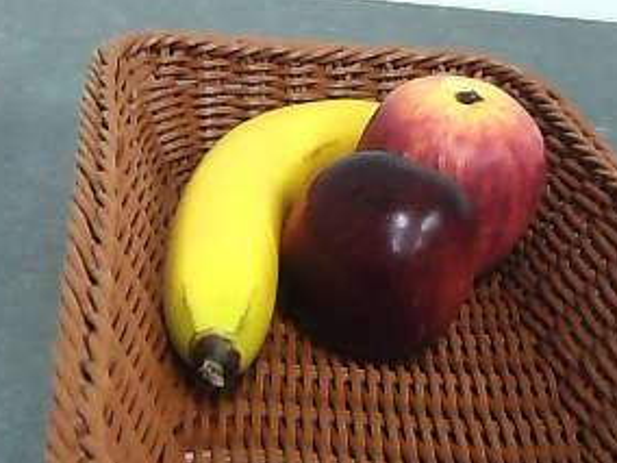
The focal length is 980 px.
1. Give a pixel on a banana, and its distance along the optical axis in inches.
(242,218), 12.7 in
2. Point (246,190) or point (550,16): which one is farther away from the camera?
Point (550,16)
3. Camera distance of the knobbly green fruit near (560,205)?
Not in frame
4. Which is more close to camera, point (200,251) or point (287,79)?
Point (200,251)
5. Find a wicker basket. Give the pixel, then the depth in inches.
(135,292), 11.4 in
6. Say the depth of the dark red fruit near (379,251).
Around 12.0 in
